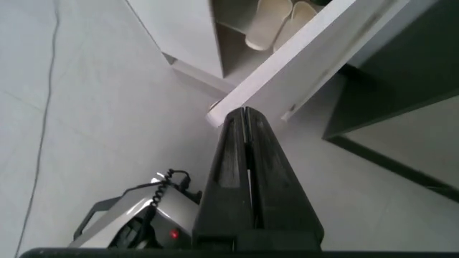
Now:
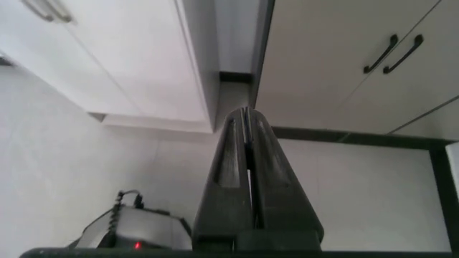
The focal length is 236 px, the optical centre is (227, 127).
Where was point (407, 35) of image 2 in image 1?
out of view
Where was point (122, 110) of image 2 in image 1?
[200, 63]
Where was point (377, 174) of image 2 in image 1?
out of view
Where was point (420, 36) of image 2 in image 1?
out of view
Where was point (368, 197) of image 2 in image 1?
out of view
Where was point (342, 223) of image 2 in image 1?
out of view
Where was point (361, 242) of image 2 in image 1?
out of view
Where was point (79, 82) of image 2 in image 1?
[170, 23]
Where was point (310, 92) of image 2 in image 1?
out of view
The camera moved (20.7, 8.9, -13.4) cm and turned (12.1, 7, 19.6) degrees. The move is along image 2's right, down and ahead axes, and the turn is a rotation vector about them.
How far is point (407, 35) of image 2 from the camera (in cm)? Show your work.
Match in image 1: out of view, so can't triangulate
Estimated depth ≈ 48.6 cm
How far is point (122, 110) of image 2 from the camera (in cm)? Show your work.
Match in image 1: (200, 63)
Lens distortion: small
Corrected for the turn = (200, 63) rotated by (-12.1, -7, -19.6) degrees = (160, 130)
Shift in x = 160 − 122 = 38 px
Pixels from centre = 160 − 227 = -67 px
Depth = (focal length × move right − pixels from centre × move ahead) / shift = (236 × 20.7 − (-67) × (-13.4)) / 38 = (4885.2 − 897.8) / 38 = 3987.4 / 38 = 104.9 cm
